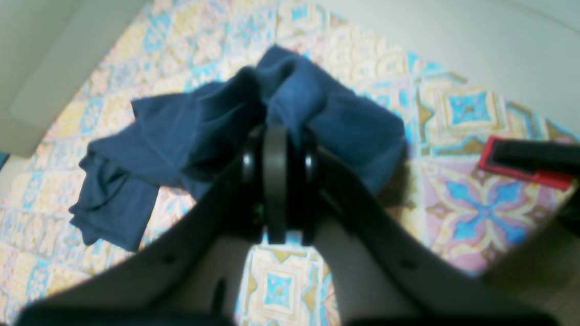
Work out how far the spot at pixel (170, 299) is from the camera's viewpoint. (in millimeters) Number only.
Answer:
48
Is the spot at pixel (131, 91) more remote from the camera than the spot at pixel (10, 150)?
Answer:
No.
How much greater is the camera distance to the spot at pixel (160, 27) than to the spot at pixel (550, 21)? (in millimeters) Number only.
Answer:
346
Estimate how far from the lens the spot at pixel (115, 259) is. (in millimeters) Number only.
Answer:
417
